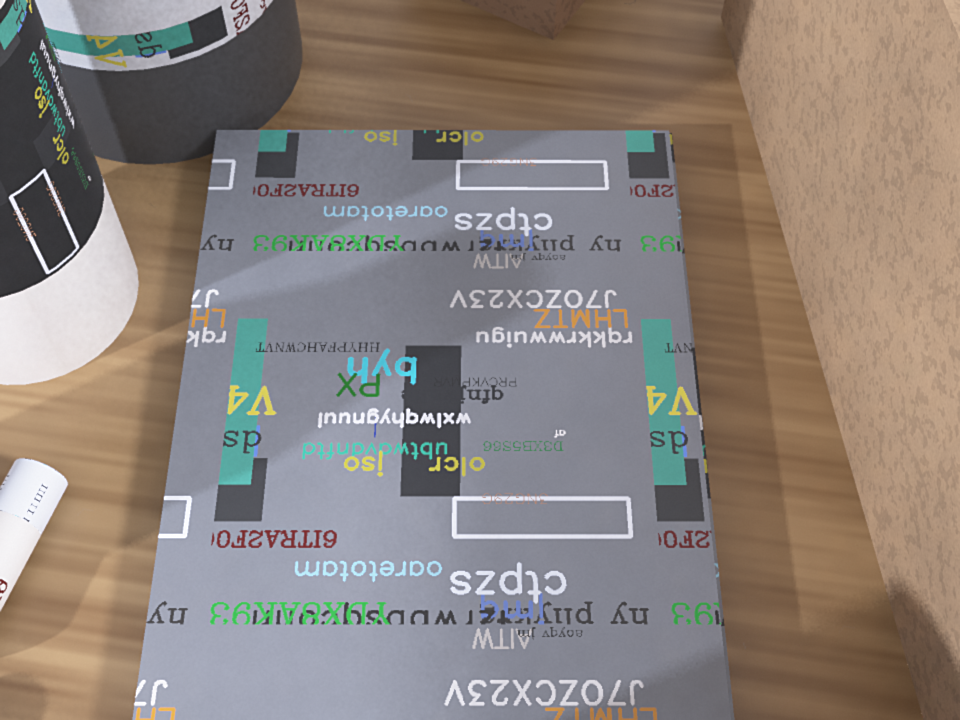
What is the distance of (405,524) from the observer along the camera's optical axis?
1.032ft

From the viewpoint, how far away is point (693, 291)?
14.36 inches

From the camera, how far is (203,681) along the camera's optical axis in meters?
0.294

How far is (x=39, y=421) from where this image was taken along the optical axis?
1.121ft

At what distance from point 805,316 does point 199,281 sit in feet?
0.561

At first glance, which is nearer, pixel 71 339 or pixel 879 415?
pixel 879 415

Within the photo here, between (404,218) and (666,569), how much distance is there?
127 mm

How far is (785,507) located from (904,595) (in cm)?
3.8

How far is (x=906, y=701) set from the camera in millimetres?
302

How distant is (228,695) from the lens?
29.2cm

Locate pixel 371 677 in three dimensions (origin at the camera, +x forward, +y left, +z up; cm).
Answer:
(29.4, 2.5, -7.4)

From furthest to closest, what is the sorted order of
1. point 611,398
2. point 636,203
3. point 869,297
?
1. point 636,203
2. point 611,398
3. point 869,297

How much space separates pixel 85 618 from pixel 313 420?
0.243ft

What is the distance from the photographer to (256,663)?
0.296m

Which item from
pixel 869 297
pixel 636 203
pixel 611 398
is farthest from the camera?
pixel 636 203

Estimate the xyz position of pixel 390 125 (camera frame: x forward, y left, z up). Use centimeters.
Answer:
(39.8, 2.8, 7.3)

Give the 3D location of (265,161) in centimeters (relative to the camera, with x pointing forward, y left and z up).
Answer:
(37.6, 6.4, 5.9)

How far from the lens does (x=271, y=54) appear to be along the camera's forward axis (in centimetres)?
38.2

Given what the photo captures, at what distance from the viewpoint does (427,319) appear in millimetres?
347

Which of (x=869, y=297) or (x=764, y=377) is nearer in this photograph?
(x=869, y=297)

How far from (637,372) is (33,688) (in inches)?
6.70

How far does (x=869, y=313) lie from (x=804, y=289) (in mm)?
49

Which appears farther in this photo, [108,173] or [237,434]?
[108,173]
